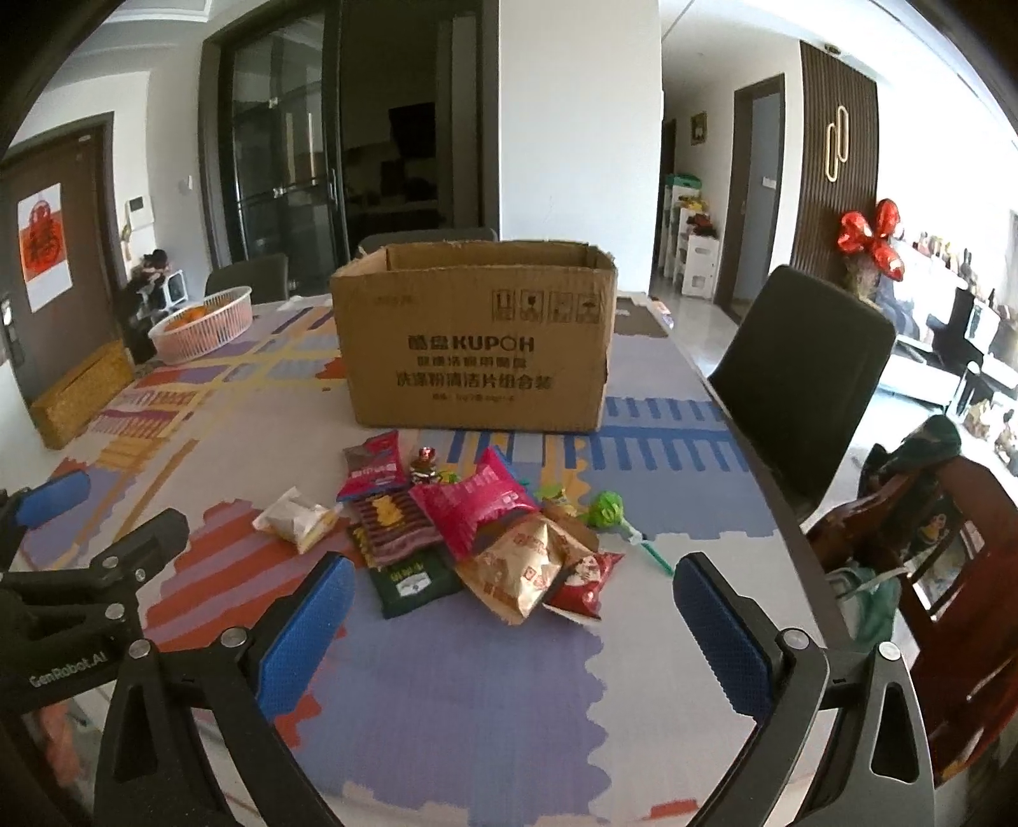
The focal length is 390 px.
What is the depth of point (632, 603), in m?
0.220
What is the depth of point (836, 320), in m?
0.513
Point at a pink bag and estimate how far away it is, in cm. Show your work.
Pixel: (473, 505)
Opposite edges: (436, 525), (511, 475)
Apparent size = √((511 - 436)² + (525 - 475)²) = 90 px
Actual size ≈ 6.0 cm
Depth = focal length · actual size / apparent size = 390 · 6.0 / 90 = 26.0 cm
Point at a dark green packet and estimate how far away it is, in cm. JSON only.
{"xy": [413, 579], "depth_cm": 22.2}
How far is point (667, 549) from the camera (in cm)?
25.1
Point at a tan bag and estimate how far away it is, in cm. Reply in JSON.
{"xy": [518, 563], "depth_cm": 20.8}
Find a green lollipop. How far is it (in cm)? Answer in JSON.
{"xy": [607, 508], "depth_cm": 25.7}
